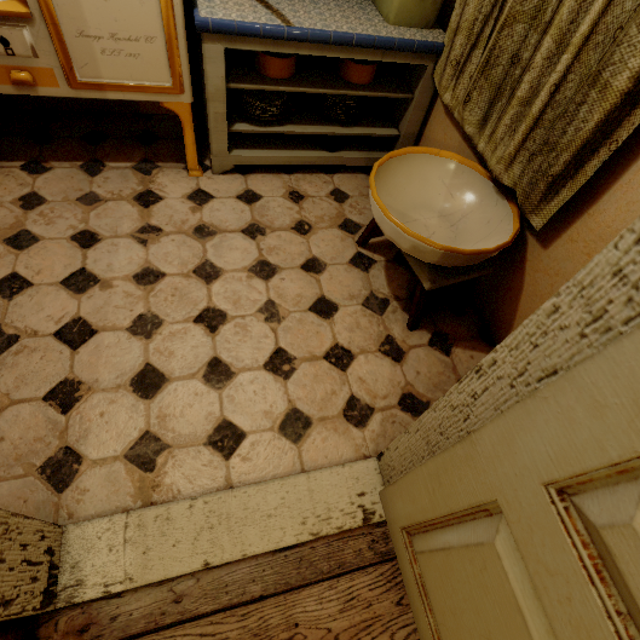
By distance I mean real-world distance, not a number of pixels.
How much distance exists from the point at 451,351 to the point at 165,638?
1585mm

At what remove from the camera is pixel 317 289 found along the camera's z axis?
2.02 m

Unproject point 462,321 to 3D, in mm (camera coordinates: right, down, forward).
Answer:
(767, 7, 2058)

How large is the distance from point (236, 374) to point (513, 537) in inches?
47.5

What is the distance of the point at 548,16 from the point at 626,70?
461mm

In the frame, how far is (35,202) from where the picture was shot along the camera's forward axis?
2035 millimetres

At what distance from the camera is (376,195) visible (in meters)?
1.62

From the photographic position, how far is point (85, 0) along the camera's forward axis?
5.16 ft

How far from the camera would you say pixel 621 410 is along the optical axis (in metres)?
0.53

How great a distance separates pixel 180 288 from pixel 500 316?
1.60 meters

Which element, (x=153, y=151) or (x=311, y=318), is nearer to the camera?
(x=311, y=318)

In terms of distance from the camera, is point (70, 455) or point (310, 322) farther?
point (310, 322)

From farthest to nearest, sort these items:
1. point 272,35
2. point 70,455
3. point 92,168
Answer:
point 92,168, point 272,35, point 70,455

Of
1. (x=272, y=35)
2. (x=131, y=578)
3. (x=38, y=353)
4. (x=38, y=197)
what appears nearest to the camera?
(x=131, y=578)

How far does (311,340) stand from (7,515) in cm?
120

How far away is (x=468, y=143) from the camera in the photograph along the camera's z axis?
2053mm

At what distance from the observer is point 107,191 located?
2157mm

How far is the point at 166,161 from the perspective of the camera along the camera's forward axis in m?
2.37

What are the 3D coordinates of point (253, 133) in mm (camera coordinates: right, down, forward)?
(-415, -1169, 2442)

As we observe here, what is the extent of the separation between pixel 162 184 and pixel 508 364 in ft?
7.05

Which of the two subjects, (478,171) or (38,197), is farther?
(38,197)

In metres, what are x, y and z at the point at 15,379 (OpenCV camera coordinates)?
(-1.19, 0.23, 1.54)

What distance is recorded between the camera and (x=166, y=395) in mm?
1595
